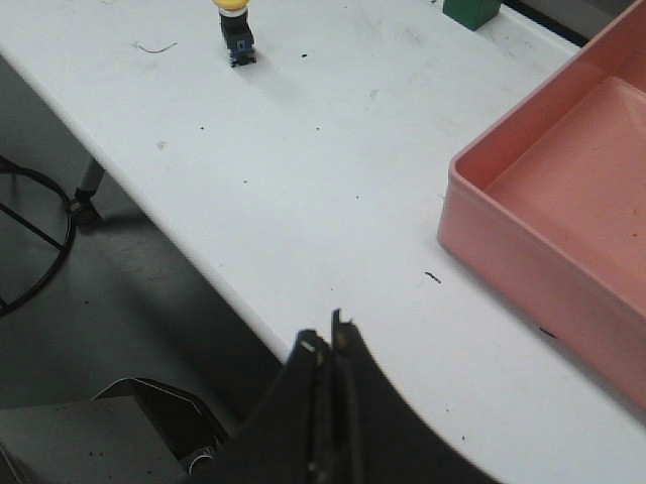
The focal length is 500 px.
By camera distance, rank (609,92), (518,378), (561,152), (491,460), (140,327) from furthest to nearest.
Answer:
1. (140,327)
2. (609,92)
3. (561,152)
4. (518,378)
5. (491,460)

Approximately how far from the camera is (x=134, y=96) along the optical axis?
0.521 meters

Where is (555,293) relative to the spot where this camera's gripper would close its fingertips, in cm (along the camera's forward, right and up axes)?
(23.7, 16.3, -1.3)

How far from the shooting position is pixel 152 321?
1.163 m

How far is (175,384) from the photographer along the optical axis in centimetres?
109.0

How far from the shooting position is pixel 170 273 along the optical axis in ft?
4.006

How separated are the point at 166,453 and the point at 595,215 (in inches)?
28.64

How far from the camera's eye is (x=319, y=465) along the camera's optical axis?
0.075 meters

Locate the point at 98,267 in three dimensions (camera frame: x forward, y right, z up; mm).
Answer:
(1228, -544, -92)

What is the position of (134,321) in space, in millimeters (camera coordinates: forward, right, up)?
(1162, -431, -212)

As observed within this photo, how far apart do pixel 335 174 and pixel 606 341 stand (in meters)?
0.259

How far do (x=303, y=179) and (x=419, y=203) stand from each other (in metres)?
0.111

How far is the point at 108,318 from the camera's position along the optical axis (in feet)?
3.825

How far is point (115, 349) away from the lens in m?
1.129

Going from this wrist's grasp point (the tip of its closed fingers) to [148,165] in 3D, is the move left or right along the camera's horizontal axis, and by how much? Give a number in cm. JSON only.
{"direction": "left", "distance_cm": 16.6}

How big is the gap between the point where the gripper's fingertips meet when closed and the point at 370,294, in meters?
0.302

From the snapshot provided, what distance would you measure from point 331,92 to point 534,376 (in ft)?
1.099

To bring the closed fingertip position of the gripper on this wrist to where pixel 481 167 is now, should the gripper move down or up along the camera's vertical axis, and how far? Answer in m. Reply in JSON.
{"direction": "up", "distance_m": 0.084}

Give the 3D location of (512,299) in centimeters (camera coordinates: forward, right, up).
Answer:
(40.7, 15.7, -5.7)

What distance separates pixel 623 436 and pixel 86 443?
0.614 meters

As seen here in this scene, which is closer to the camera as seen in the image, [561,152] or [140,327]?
[561,152]

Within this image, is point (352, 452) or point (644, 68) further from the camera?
point (644, 68)

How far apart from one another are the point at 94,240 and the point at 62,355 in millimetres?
292

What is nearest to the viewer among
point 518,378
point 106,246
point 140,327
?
point 518,378

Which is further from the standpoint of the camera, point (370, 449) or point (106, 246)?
point (106, 246)

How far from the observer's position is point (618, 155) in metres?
0.483

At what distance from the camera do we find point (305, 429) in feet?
0.241
